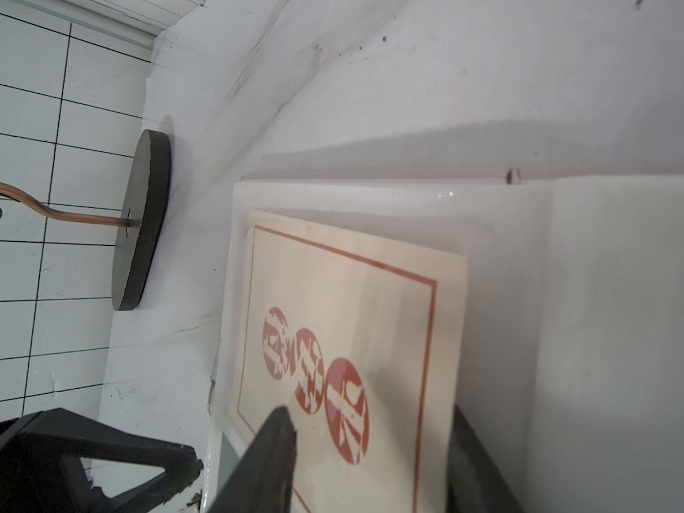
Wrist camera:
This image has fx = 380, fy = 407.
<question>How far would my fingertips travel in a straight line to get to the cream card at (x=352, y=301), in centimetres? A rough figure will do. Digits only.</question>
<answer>4</answer>
